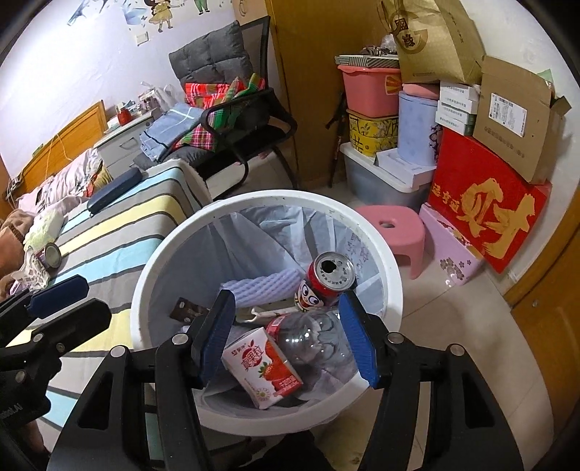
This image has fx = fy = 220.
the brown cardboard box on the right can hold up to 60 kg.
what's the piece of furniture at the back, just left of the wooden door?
a black chair with armrests
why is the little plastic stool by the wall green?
it's not green, the little plastic stool is pink.
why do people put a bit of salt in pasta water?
it seasons the pasta while it cooks.
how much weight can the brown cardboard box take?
it can hold up to 60 kg.
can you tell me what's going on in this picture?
a black gripper is reaching over a lined white bin holding a can, a carton and a plastic bottle, in a bedroom with a striped bed and stacked boxes.
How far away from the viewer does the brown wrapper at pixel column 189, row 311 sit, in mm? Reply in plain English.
The brown wrapper at pixel column 189, row 311 sits 216 mm from the camera.
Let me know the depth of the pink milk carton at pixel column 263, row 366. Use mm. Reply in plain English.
Measured from the camera, the pink milk carton at pixel column 263, row 366 is 174 mm away.
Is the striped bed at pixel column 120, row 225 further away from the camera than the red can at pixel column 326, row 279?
yes
